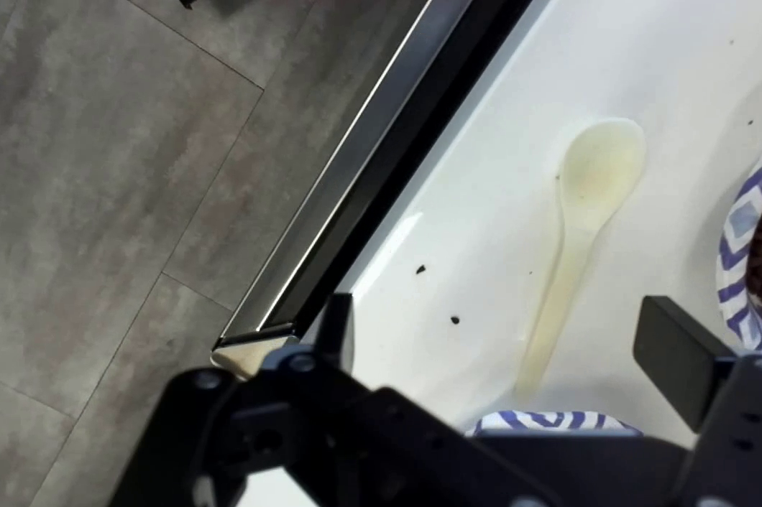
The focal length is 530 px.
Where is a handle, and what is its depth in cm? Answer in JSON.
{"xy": [578, 239], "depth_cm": 25.1}
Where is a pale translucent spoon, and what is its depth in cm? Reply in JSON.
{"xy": [603, 159], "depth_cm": 23.8}
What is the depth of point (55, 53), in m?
1.017
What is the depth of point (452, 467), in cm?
7.8
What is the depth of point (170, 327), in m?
1.226
